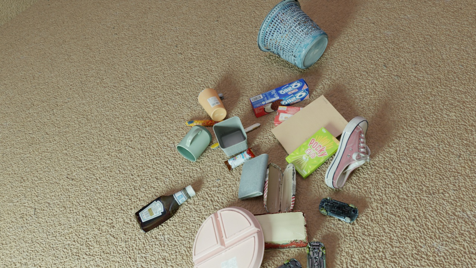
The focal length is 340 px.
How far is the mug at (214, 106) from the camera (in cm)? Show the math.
Opposite edges: (202, 90), (224, 118)
Real size ≈ 12.9 cm
Size in pixels = √((224 - 202)² + (118 - 90)²) = 36 px
Depth = focal length · real size / size in pixels = 340 · 12.9 / 36 = 121.8 cm
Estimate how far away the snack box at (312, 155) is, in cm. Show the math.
Opposite edges: (295, 168), (334, 136)
Real size ≈ 15.4 cm
Size in pixels = √((334 - 295)² + (168 - 136)²) = 50 px
Depth = focal length · real size / size in pixels = 340 · 15.4 / 50 = 104.7 cm
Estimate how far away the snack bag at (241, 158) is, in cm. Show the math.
Opposite edges: (227, 166), (253, 152)
Real size ≈ 9.7 cm
Size in pixels = √((253 - 227)² + (166 - 152)²) = 30 px
Depth = focal length · real size / size in pixels = 340 · 9.7 / 30 = 109.9 cm
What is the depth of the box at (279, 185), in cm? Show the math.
Opposite edges: (273, 163), (273, 213)
Real size ≈ 14.4 cm
Size in pixels = 213 - 163 = 50 px
Depth = focal length · real size / size in pixels = 340 · 14.4 / 50 = 97.9 cm
